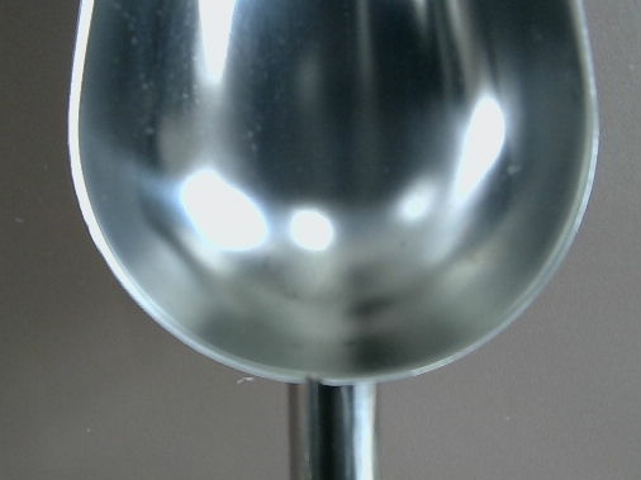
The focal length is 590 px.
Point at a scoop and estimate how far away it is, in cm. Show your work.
Location: (333, 128)
Edge pixels: (91, 233), (574, 233)
Size in pixels = 574 - 91 = 483 px
Physical size ≈ 11.2 cm
Depth = focal length * physical size / size in pixels = 590 * 11.2 / 483 = 13.7 cm
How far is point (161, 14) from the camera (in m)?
0.129
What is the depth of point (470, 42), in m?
0.137
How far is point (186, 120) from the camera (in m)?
0.132
